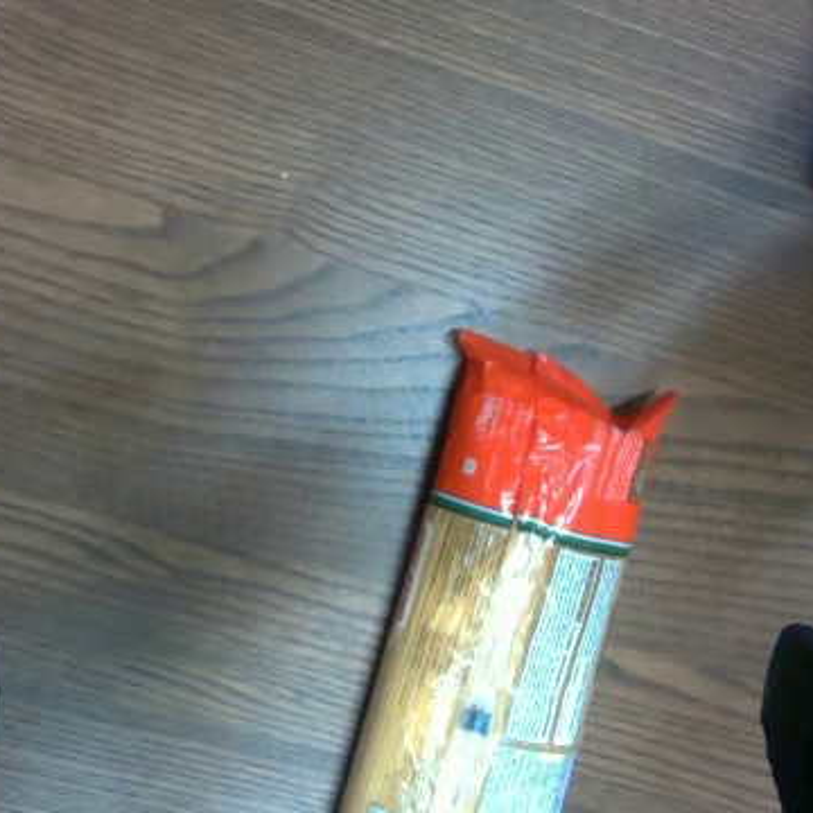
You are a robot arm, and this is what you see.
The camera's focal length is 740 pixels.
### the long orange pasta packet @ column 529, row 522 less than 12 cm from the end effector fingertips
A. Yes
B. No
B.

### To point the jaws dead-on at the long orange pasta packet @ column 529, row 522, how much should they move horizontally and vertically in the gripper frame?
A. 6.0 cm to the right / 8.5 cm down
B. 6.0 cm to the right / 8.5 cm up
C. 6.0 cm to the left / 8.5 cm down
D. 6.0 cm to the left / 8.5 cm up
A.

